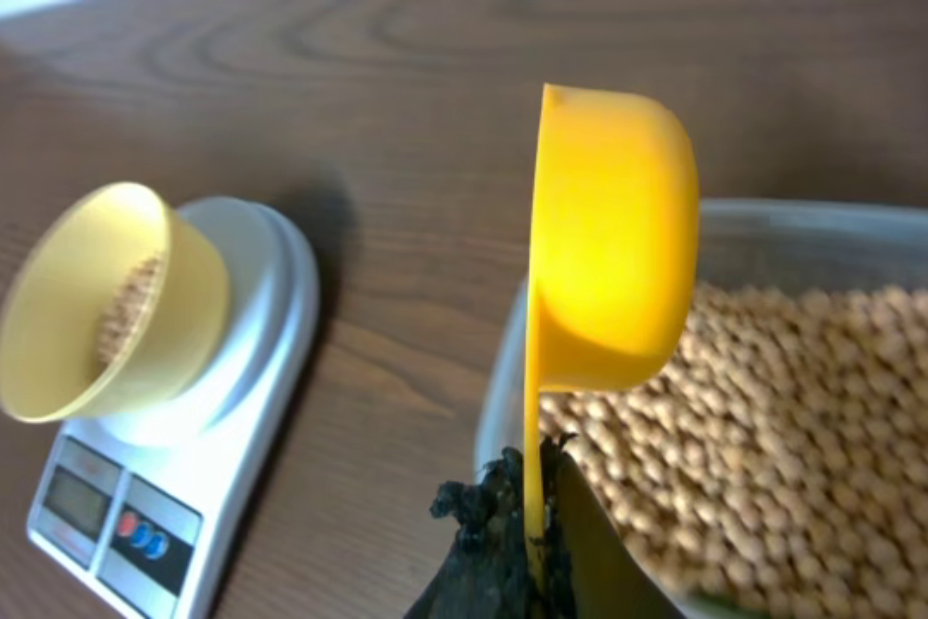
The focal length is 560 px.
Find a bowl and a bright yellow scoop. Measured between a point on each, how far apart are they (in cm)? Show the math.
Bowl: at (119, 229), depth ≈ 29.7 cm
Bright yellow scoop: at (616, 177), depth ≈ 10.0 cm
Offset in the image plane ≈ 23.3 cm
Depth offset = 29.7 - 10.0 = 19.7 cm
Total distance = √(offset in the image plane² + depth offset²) = √(23.3² + 19.7²) = 30.5 cm
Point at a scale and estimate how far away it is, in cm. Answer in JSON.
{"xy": [150, 473], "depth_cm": 28.8}
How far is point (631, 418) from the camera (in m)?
0.168
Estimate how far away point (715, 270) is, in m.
0.172
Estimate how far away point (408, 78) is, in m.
0.352
